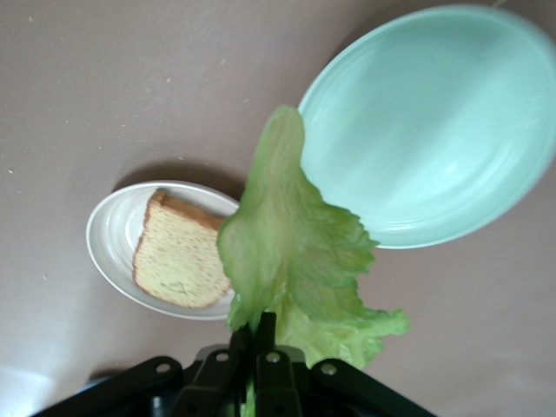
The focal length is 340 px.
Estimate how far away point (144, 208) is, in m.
0.32
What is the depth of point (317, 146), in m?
0.28
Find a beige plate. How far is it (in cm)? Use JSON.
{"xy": [109, 234], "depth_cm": 34.5}
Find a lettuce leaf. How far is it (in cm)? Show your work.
Pixel: (291, 261)
Opposite edges: (234, 288), (356, 216)
Span in the image = √((356 − 234)² + (288 − 216)²) = 142 px
Real span ≈ 6.0 cm
Distance = focal length × real span / span in the image = 340 × 6.0 / 142 = 14.4 cm
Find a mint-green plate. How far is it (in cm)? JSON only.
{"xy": [434, 130], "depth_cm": 26.8}
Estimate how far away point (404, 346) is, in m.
0.47
